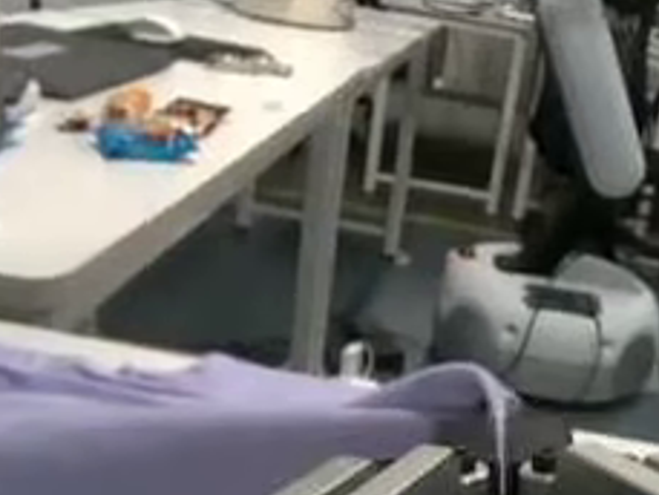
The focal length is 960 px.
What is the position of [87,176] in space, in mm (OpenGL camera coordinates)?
(-210, 62, -920)

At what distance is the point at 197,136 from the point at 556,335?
1283mm

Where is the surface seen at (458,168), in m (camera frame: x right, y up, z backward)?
(0.585, 0.351, -4.245)

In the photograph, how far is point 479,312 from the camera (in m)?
2.21

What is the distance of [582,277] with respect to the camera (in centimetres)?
235.2

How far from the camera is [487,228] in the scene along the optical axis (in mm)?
3523

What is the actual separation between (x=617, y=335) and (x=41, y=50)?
1.38m

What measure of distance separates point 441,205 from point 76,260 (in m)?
3.09

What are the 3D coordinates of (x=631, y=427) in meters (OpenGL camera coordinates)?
(0.728, -0.435, -2.208)

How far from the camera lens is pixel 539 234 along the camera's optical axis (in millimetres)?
2399

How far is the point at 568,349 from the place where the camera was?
2.14 metres

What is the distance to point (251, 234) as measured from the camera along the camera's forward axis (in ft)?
10.42

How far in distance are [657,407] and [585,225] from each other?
0.50 meters

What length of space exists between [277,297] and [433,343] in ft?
1.76

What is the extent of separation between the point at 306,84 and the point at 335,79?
10.5cm

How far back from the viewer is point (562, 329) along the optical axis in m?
2.14

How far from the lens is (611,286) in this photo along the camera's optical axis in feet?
7.63

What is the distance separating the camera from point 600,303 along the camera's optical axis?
221.5 centimetres
